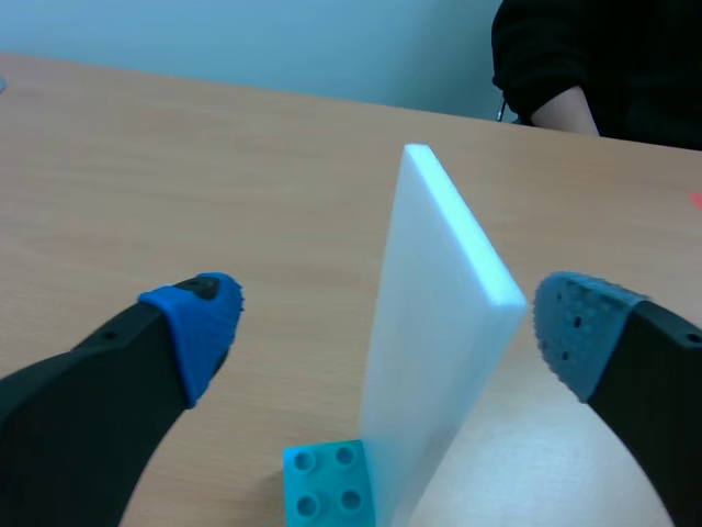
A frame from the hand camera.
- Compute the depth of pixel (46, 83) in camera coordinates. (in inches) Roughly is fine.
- ~16 in
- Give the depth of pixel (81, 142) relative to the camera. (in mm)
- ~351 mm
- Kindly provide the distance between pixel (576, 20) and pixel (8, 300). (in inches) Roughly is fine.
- ~26 in
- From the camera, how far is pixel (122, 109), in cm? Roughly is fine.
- ~40 cm
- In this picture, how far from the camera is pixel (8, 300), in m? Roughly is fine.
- ~0.23 m
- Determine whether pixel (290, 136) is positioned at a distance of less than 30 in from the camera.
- yes
